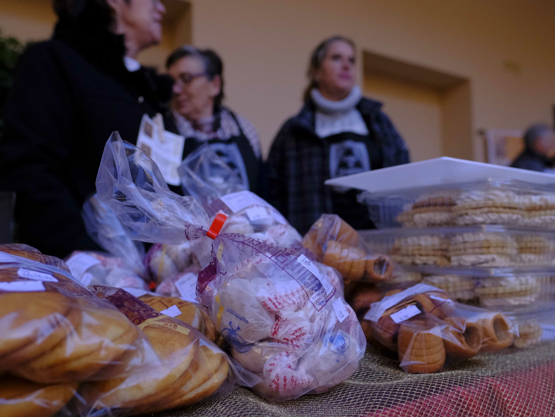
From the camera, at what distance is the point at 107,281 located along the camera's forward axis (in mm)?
813

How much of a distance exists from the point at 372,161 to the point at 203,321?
1.46 m

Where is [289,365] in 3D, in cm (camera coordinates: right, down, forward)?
(2, 20, 56)

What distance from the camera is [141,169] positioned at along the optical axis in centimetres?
66

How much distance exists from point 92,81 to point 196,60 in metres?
0.74

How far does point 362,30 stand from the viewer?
4241mm

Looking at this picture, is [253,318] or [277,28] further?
[277,28]

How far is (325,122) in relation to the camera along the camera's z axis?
2104mm

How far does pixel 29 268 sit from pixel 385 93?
194 inches

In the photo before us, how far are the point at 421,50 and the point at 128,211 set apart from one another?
15.8ft

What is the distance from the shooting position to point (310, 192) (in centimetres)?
200

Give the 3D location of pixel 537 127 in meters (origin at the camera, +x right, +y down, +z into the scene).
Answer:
(1.92, -0.60, 3.14)

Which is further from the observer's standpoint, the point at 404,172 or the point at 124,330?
the point at 404,172

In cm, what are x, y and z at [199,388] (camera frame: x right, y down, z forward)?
(-10, 22, 52)

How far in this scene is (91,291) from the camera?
607 mm

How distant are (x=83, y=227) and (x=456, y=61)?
16.8 feet

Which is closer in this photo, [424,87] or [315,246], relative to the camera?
[315,246]

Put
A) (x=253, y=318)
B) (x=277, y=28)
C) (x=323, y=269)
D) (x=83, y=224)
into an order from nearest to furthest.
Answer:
1. (x=253, y=318)
2. (x=323, y=269)
3. (x=83, y=224)
4. (x=277, y=28)

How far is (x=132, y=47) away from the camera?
1496 millimetres

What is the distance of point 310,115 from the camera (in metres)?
2.12

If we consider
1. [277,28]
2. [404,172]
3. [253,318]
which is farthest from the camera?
[277,28]

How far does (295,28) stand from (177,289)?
3.50 meters

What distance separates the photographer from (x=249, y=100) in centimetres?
348
